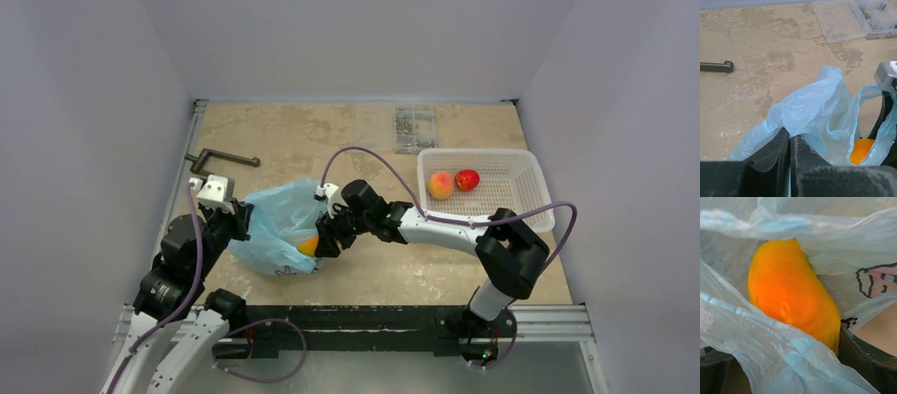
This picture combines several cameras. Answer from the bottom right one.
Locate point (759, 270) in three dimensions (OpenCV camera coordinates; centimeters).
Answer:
(-2.5, -1.6, 11.4)

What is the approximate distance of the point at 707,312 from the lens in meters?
0.089

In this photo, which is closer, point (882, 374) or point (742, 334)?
point (882, 374)

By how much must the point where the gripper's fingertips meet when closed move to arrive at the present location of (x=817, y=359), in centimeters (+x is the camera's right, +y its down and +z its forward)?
(0.7, 0.2, -6.4)

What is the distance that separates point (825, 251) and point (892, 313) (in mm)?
114

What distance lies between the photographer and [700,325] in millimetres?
89

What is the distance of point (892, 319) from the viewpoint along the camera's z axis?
0.611 feet

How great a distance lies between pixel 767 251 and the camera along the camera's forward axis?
119 millimetres

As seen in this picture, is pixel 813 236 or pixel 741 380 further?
pixel 813 236

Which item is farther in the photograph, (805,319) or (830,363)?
(805,319)

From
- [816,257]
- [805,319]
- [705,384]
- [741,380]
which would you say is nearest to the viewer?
[705,384]

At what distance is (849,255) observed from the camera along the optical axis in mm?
122

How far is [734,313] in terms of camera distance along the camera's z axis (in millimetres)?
89

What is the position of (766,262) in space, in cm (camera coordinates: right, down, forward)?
(-2.0, -2.1, 11.5)

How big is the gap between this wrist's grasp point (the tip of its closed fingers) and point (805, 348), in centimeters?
6.3

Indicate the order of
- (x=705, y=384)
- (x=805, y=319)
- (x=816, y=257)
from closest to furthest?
(x=705, y=384), (x=805, y=319), (x=816, y=257)

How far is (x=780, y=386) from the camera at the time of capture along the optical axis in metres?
0.083

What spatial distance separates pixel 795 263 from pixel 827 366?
66 mm

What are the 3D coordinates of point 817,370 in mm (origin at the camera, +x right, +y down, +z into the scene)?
(9, 35, 82)

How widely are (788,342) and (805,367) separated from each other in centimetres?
1.4

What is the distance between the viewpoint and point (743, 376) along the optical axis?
8.3 centimetres

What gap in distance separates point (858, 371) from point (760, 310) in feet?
0.207

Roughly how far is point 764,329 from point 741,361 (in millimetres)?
18

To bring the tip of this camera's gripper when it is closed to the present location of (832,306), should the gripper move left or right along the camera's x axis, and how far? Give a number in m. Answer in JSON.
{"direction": "right", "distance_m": 0.021}

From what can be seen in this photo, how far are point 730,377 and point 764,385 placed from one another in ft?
0.068

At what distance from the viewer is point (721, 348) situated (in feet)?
0.291
